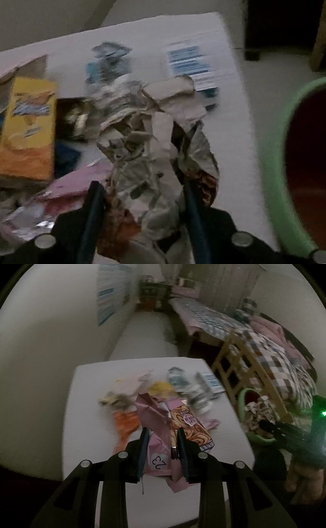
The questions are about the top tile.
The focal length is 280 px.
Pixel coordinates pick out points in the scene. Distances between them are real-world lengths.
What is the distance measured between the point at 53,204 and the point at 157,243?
18.8 centimetres

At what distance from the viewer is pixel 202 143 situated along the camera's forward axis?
0.445 ft

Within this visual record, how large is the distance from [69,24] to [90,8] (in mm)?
198

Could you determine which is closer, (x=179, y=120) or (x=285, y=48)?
(x=179, y=120)

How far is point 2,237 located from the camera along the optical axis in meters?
0.243

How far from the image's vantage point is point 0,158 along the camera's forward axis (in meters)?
0.239

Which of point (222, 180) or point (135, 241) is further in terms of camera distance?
point (222, 180)

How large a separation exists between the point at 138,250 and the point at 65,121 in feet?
0.828

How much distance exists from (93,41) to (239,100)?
0.887 feet

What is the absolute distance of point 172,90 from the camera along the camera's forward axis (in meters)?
0.147

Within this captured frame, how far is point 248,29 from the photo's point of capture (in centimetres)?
90.2

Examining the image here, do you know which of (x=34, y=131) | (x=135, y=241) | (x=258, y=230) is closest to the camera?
(x=135, y=241)

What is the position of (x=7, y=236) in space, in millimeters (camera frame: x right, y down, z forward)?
(-152, 107, 230)

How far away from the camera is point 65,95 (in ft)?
1.249

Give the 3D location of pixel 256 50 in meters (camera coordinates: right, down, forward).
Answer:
(0.353, -0.300, 0.956)

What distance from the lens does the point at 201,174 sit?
0.421 feet

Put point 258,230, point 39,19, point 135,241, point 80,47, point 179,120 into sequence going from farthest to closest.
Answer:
point 39,19
point 80,47
point 258,230
point 179,120
point 135,241

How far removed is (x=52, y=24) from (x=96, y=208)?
104.7 cm

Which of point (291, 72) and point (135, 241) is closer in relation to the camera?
point (135, 241)

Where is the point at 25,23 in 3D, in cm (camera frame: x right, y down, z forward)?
(-46.8, -37.0, 81.0)

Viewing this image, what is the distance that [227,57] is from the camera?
0.373 metres

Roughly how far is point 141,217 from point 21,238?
193 millimetres

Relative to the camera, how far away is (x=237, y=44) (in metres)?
1.047
